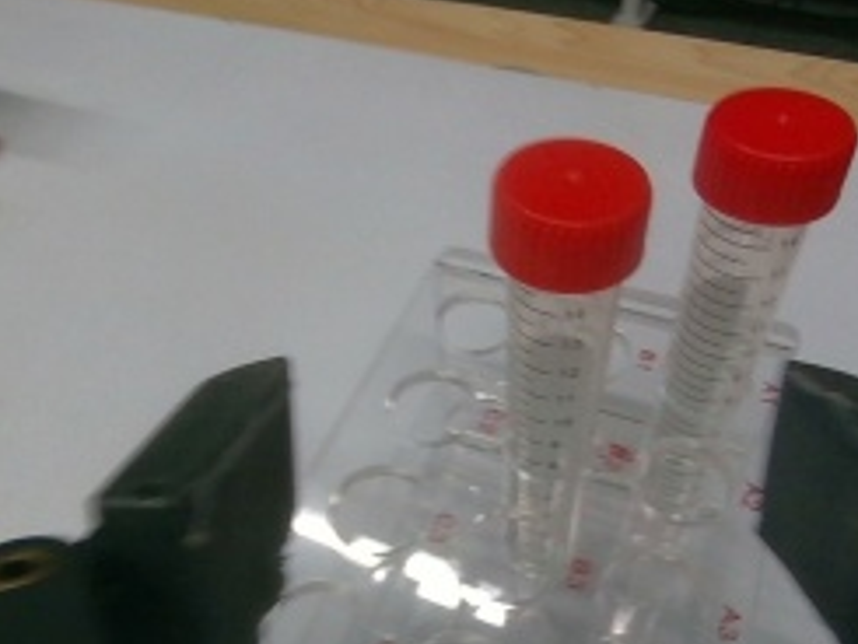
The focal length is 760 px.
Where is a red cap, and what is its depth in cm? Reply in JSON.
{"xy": [572, 187], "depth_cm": 9.6}
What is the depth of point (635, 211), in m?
0.095
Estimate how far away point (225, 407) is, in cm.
8.1
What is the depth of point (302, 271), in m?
0.277
